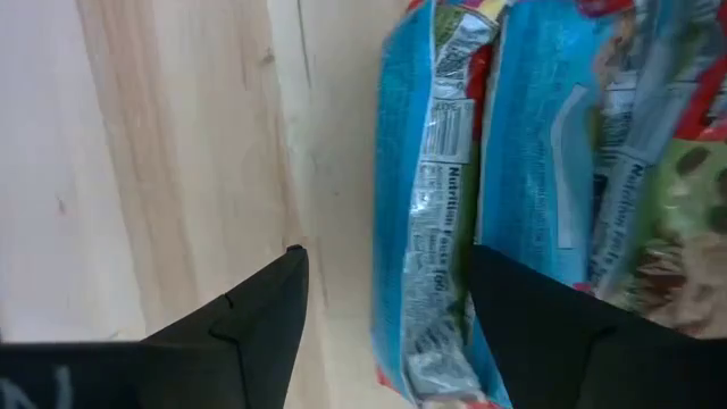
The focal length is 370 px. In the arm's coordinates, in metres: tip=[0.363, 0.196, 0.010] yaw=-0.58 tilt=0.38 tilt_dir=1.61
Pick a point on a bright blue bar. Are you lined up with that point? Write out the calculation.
Bright blue bar: at (426, 216)
Spot straight below the gripper: (397, 264)
Offset right in the image ≈ 0.009 m
Offset up in the image ≈ 0.015 m
Image right, in the arm's axes = (cos(yaw), sin(yaw)) = (cos(-0.58), sin(-0.58)) = (0.836, -0.548)
Image up, in the arm's axes = (-sin(yaw), cos(yaw)) = (0.548, 0.836)
Move = offset right × image right + offset up × image up = 0.009 × (0.836, -0.548) + 0.015 × (0.548, 0.836) = (0.016, 0.008) m
Goal = tip + move = (0.363, 0.196) + (0.016, 0.008) = (0.379, 0.204) m
Distance to move = √(0.016² + 0.008²) = 0.018 m
Lined up (within 0.02 m)? 0.018 < 0.02, so yes
